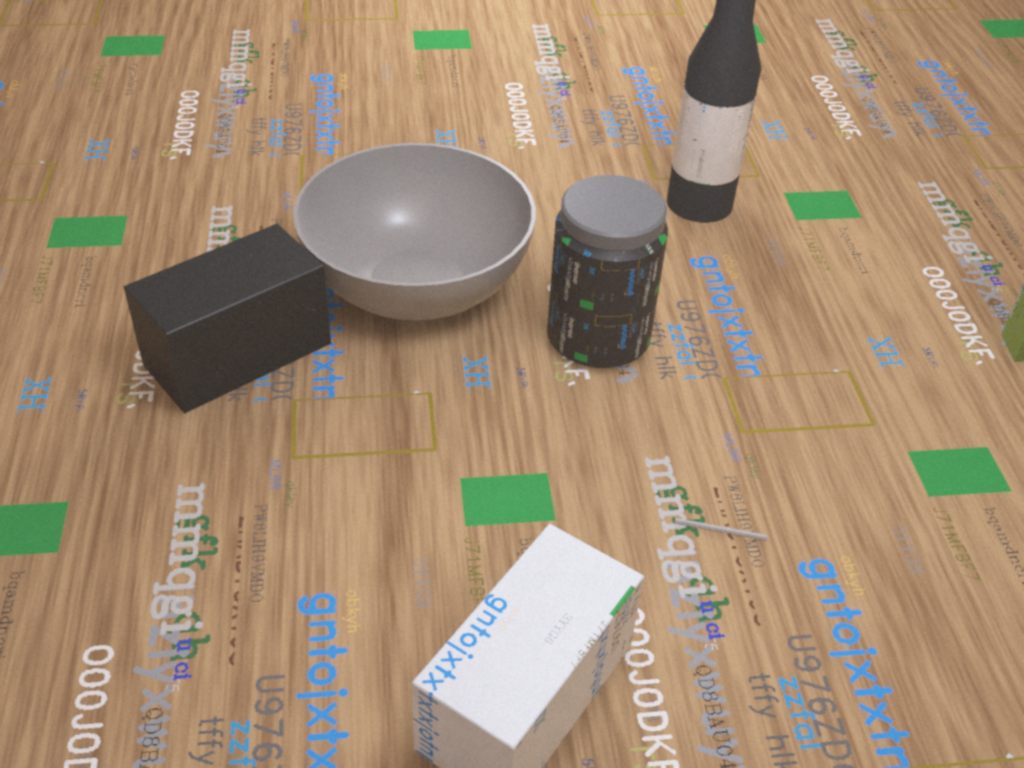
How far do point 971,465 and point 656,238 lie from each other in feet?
0.91

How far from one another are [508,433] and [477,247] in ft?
0.67

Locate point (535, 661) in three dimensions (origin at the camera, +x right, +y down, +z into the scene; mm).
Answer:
(12, 147, 620)

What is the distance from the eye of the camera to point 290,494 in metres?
0.79

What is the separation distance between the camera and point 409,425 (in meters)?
0.84

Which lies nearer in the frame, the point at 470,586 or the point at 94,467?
the point at 470,586

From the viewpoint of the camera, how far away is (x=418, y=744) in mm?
649

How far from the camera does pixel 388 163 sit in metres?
0.98

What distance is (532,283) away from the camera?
37.80 inches

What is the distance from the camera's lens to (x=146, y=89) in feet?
3.79

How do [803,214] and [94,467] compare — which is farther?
[803,214]

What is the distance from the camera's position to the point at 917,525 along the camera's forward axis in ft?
2.59

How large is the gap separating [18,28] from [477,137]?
1.711 ft

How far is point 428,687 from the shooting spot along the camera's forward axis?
0.61 metres

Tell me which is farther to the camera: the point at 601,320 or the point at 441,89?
the point at 441,89

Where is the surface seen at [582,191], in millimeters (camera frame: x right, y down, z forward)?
(50, -138, 835)

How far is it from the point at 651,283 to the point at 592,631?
298 mm

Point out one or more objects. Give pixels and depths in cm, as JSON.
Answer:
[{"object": "bowl", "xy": [415, 228], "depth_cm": 98.9}]
